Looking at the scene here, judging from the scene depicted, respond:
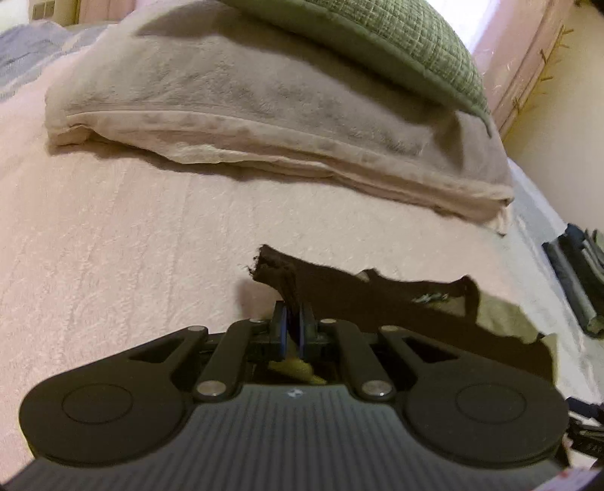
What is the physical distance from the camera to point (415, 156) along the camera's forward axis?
32.7 cm

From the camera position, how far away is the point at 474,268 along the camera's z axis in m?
0.30

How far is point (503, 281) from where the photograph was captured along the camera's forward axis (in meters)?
0.30

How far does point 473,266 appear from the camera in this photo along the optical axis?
0.30 meters

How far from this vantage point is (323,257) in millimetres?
227

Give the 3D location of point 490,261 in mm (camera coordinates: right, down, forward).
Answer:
(260, 13, 324)

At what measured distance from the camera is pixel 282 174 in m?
0.29

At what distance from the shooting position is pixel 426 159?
33.3 cm

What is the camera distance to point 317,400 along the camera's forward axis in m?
0.06

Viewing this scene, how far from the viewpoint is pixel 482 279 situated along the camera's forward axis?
0.950 ft

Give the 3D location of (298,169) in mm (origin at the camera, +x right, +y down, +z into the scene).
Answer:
(-3, -85, 285)

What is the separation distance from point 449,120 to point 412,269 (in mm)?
247

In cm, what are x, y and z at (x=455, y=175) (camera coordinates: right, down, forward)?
(22.0, -10.8, 34.8)
